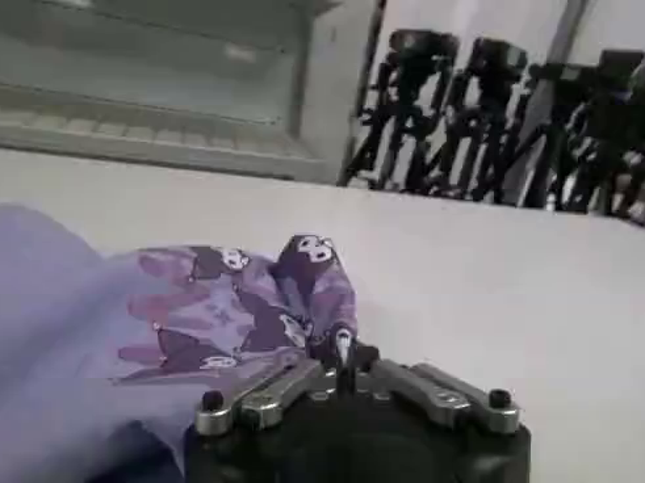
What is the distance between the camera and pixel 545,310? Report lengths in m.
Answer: 0.365 m
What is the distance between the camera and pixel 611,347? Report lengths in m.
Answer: 0.331 m
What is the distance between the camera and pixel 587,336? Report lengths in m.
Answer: 0.339 m
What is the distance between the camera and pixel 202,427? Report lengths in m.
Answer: 0.125 m
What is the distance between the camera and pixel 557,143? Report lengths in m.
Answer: 1.330 m
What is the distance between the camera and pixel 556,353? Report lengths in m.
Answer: 0.306 m
